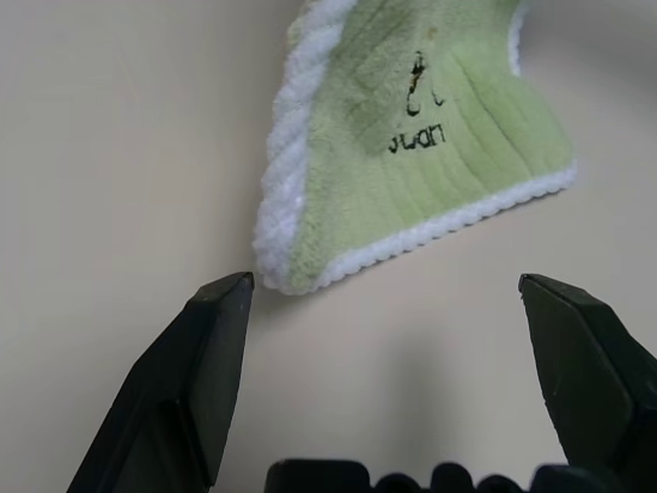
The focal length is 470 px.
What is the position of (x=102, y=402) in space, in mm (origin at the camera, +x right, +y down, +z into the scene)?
(-78, 54, 167)

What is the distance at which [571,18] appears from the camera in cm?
35.8

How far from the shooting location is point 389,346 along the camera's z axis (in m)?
0.186

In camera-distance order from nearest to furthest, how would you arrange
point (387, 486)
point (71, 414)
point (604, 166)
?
point (387, 486) → point (71, 414) → point (604, 166)

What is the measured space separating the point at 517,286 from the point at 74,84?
0.246m

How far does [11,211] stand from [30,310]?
0.051m

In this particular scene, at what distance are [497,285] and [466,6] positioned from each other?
15.3 centimetres

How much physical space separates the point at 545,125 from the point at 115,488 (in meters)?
0.267

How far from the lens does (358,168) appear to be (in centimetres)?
21.0

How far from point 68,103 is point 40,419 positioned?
6.26 inches

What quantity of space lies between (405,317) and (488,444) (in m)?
0.056

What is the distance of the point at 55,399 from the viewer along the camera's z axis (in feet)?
0.544

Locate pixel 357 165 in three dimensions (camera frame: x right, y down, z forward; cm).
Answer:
(1.3, -3.5, 20.9)

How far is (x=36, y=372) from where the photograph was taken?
6.69 inches

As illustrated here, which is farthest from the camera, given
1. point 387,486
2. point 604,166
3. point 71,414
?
point 604,166

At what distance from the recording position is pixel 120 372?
0.172m

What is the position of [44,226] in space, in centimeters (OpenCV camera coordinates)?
(-11.9, -0.8, 20.3)

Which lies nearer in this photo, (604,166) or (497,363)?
(497,363)

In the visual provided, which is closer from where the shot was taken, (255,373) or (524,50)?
(255,373)

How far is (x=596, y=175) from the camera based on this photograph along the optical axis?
0.260 metres

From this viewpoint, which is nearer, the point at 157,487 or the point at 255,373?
the point at 157,487

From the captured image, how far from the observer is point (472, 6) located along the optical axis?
9.99 inches

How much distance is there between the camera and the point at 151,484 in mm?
73
